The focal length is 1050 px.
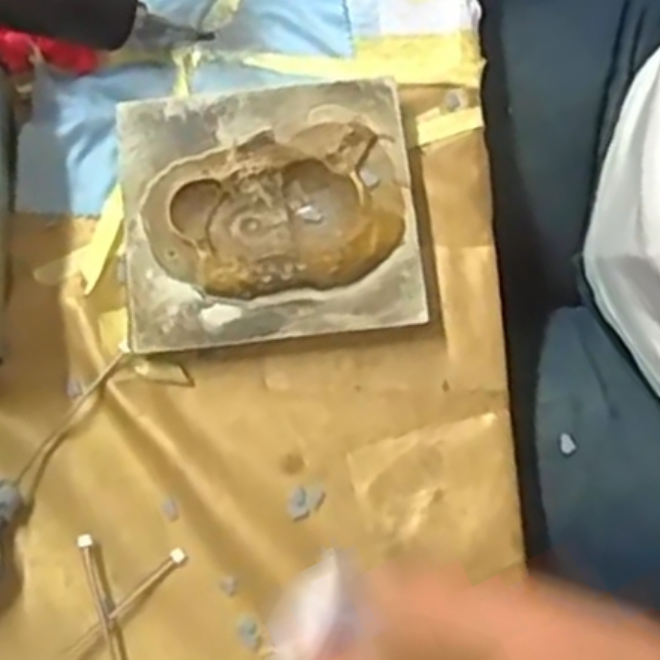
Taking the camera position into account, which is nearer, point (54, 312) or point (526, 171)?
point (54, 312)

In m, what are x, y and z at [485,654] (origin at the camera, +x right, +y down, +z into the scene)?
(0.040, 0.084, 0.288)

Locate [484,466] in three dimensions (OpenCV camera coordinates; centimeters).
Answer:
(6.1, 5.4, 43.2)

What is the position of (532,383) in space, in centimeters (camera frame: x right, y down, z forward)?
(9.3, 2.4, 49.7)

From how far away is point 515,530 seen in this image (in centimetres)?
43.2

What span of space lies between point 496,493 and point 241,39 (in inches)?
8.62

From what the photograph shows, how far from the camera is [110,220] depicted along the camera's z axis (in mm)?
433

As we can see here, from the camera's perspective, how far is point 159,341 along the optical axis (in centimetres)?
40.5

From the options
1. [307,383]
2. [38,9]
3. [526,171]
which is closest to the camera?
[38,9]

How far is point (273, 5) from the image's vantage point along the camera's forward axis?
17.74 inches

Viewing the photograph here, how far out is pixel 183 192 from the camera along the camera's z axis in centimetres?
41.0

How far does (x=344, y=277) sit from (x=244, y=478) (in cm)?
9.0

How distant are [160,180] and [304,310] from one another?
0.078 m

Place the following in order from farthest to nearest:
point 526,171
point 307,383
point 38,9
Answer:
point 526,171 > point 307,383 > point 38,9

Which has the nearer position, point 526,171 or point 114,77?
point 114,77

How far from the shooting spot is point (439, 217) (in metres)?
0.447

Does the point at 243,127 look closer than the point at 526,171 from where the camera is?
Yes

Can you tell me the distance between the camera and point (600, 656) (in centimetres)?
29.3

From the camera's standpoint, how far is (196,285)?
1.335 feet

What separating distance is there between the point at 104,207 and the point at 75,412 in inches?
3.38

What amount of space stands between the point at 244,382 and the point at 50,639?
123 mm

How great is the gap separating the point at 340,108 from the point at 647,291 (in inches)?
5.98

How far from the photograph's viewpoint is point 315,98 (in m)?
0.418
